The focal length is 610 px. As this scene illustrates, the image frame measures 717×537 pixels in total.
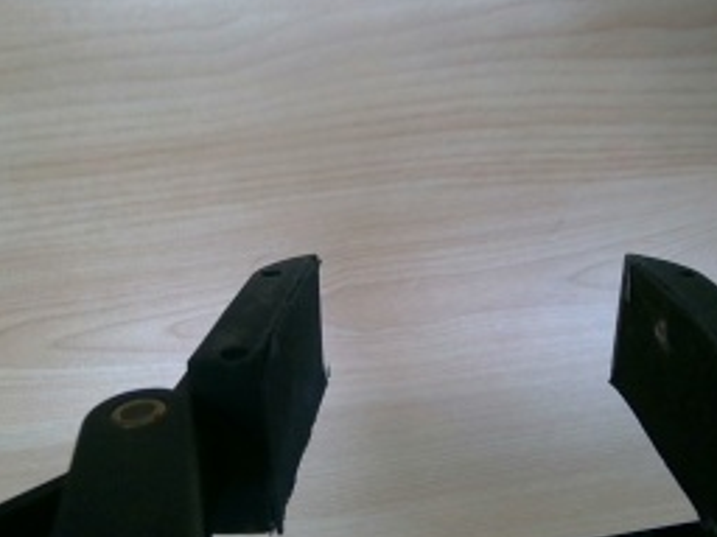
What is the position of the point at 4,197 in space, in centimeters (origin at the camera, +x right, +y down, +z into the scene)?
(-15.0, -3.0, 27.1)

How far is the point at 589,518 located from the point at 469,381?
0.334 feet

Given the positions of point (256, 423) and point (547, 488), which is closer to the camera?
point (256, 423)

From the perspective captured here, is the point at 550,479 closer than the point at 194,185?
No

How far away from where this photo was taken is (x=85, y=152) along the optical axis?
0.883ft

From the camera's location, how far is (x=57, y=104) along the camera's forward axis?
265 mm

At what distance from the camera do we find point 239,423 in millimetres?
75

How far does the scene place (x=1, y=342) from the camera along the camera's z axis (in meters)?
0.281

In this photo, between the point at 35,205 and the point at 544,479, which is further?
the point at 544,479

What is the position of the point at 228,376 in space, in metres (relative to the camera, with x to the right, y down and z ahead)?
(-0.015, 0.013, 0.073)

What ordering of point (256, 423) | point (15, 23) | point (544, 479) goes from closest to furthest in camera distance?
point (256, 423) < point (15, 23) < point (544, 479)

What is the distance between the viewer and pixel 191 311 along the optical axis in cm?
28.2

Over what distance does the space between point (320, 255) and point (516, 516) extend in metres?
0.167

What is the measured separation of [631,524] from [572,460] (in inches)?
2.04

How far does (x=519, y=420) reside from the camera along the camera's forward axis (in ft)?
0.969

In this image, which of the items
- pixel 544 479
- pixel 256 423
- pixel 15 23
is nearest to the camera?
pixel 256 423

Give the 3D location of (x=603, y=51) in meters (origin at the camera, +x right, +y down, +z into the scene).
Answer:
(0.111, -0.098, 0.266)

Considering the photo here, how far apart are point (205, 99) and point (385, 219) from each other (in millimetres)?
93

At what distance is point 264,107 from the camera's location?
268 millimetres

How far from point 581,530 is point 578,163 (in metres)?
0.189

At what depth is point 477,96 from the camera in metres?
0.269

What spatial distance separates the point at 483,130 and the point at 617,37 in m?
0.074

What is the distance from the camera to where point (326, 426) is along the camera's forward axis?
0.293 meters
